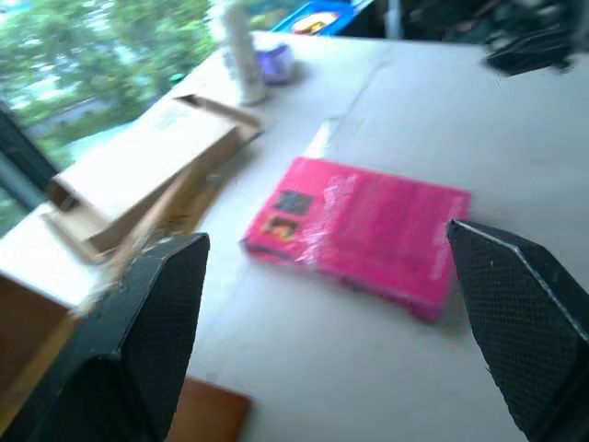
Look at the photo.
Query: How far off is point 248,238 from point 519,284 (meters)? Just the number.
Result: 0.368
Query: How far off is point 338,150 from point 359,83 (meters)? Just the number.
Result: 0.194
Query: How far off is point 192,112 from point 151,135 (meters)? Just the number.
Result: 0.080
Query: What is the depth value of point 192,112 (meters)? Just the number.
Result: 0.622
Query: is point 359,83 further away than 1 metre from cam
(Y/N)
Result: N.
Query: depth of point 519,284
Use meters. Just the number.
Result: 0.070
